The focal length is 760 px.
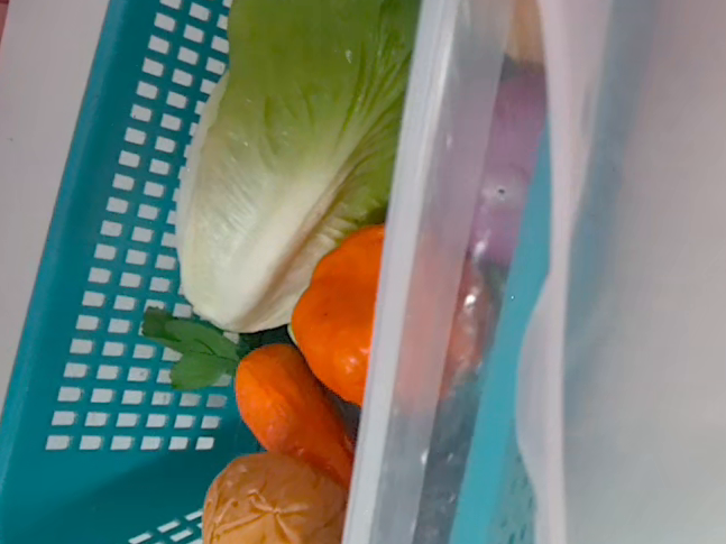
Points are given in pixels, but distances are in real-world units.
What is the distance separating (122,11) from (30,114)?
303 millimetres

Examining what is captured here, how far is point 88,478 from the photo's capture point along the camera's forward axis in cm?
41.4

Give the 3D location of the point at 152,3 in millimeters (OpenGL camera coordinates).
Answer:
(-95, 122, -397)

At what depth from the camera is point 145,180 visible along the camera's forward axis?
1.345 ft

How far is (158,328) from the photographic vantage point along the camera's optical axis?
16.45 inches

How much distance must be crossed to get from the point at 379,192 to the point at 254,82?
66 mm

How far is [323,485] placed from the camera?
1.063ft

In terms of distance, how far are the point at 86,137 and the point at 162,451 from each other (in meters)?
0.153

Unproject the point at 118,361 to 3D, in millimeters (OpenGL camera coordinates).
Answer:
(-111, -39, -419)

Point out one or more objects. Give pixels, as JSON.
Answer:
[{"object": "zipper track", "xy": [379, 374]}]

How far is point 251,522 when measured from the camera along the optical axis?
1.040 feet

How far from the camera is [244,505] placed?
1.059 ft

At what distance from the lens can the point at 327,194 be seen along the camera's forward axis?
333 millimetres

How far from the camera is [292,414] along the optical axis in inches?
14.97
